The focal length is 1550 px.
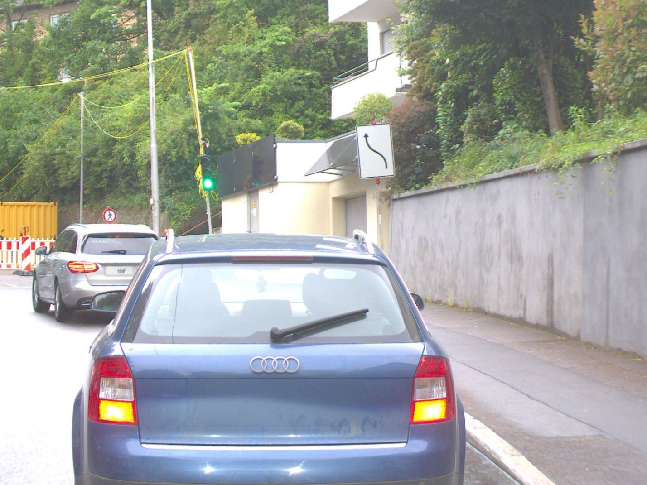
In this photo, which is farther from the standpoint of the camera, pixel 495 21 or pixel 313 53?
pixel 313 53

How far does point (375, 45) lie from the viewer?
1962 inches

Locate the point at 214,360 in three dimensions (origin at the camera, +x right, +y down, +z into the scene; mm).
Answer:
(-427, 458, 6069)

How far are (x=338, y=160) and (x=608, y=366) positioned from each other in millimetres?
23511

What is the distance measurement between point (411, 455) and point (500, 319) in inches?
546

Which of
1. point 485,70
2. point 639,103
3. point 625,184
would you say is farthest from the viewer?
point 485,70

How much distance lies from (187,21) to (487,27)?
35630mm

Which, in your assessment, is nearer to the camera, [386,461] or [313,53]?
[386,461]

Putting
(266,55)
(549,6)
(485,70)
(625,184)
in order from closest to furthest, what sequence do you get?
(625,184)
(549,6)
(485,70)
(266,55)

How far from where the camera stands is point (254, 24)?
52.9 meters

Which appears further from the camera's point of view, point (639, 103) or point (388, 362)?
point (639, 103)

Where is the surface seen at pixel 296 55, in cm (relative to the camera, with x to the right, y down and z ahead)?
(-89, -600, 5012)

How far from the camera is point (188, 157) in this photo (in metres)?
47.6

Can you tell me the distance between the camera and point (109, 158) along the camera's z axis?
52.8 meters

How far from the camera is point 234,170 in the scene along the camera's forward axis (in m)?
48.1

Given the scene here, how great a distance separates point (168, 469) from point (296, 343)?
2.28 ft

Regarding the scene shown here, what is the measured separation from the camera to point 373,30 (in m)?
50.3

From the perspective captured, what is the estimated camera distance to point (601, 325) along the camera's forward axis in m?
16.4

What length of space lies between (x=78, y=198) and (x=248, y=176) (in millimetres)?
17567

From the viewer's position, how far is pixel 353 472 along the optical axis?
19.7 feet

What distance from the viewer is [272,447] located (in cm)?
600

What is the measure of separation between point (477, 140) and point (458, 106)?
0.96 metres

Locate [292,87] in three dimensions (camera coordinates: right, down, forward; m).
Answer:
(-0.96, -4.84, 48.70)
